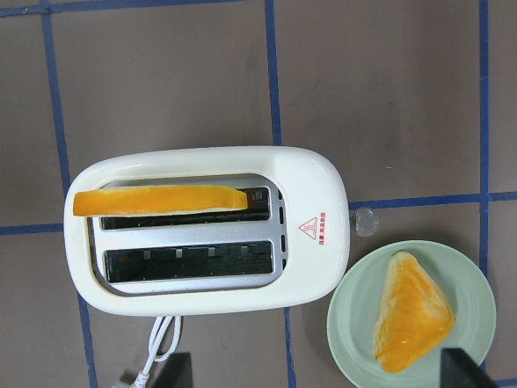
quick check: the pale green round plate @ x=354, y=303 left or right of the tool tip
right
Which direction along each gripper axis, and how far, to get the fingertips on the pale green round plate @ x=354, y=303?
2.9 in to the right, then 3.5 in down, then 12.7 in forward
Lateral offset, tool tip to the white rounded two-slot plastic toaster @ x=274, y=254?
0.7 in to the left
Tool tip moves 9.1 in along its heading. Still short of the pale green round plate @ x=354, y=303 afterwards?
yes
